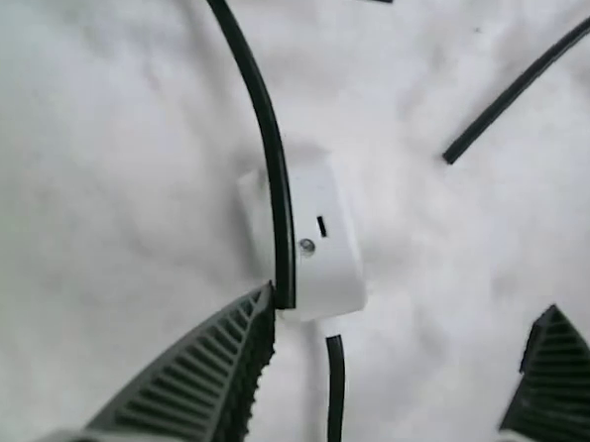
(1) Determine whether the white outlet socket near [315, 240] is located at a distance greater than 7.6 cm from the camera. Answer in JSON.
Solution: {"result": true}
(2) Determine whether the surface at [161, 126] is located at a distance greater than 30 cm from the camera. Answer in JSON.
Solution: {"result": false}
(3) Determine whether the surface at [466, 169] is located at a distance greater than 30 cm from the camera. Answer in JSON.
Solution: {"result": false}
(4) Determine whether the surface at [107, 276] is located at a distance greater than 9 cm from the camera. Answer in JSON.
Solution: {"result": true}
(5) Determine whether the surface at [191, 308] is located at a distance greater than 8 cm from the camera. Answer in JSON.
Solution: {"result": true}
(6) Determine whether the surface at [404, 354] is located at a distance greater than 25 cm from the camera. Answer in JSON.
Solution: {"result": false}
